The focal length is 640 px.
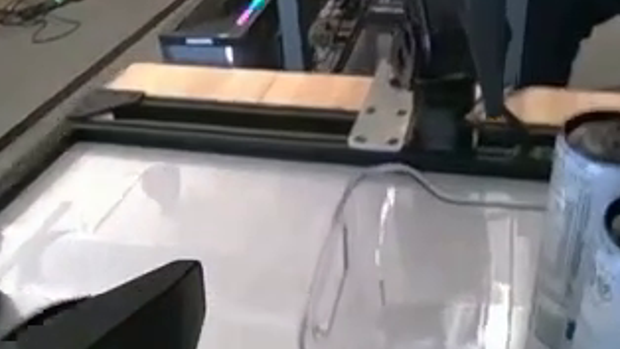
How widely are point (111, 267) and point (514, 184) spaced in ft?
1.125

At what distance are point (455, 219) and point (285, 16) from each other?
130.8 cm

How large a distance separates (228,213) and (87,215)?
0.121 m

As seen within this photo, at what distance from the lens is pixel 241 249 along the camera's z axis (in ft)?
1.697

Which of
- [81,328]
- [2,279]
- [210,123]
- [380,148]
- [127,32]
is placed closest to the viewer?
[81,328]

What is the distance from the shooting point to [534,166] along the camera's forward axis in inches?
21.94

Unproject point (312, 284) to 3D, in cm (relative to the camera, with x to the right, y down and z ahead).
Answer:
(0.3, 8.1, 47.4)

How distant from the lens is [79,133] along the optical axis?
0.676m

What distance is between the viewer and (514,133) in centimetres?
59.8

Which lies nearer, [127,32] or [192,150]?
[192,150]

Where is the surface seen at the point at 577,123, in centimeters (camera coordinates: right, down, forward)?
(14.0, -2.7, 32.3)

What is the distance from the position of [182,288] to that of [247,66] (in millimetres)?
1754

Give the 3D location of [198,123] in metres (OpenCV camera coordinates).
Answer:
(-0.115, -0.054, 0.687)

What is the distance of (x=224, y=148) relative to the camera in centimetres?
63.7

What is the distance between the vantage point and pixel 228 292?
477 millimetres

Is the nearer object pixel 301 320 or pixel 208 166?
pixel 301 320

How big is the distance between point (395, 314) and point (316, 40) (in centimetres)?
183.9

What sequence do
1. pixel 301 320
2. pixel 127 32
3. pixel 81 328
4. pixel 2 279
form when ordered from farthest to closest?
pixel 127 32 → pixel 2 279 → pixel 301 320 → pixel 81 328

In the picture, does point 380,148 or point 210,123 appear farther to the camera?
point 210,123

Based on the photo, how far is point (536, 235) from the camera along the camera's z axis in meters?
0.497

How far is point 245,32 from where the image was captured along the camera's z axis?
5.925ft

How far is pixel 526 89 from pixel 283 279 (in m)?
0.373

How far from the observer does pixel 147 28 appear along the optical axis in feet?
11.385
